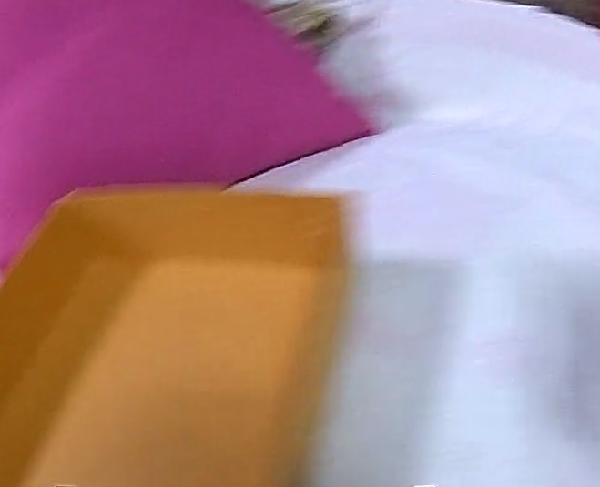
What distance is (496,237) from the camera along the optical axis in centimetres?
38.2

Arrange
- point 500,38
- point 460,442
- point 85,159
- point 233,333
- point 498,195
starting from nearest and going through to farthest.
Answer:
point 460,442
point 233,333
point 85,159
point 498,195
point 500,38

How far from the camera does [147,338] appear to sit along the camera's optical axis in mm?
329

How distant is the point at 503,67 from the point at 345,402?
1.575 ft

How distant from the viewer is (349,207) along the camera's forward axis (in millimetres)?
311

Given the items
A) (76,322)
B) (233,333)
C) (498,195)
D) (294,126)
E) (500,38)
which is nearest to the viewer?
(233,333)

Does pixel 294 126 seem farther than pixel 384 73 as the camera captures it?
No

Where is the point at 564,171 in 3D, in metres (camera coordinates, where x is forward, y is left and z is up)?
(0.460, -0.235, 0.072)

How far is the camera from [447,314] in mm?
325

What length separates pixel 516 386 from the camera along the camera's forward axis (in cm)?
27.6

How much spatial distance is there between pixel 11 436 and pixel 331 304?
0.656ft

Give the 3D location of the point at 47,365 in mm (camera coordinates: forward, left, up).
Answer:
(322, 159, -73)

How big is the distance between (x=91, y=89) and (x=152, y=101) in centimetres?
4.8

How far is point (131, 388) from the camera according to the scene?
29.9cm

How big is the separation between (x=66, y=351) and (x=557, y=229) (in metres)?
0.351

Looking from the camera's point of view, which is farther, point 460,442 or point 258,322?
point 258,322

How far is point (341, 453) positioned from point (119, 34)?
354 mm

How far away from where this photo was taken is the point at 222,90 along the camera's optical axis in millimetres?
454

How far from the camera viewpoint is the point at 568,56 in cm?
59.4

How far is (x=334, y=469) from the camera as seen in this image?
9.90 inches

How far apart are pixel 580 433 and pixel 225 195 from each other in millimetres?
237

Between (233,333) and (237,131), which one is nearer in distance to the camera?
(233,333)

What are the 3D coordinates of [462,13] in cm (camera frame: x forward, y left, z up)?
(66.6, -21.1, 30.4)
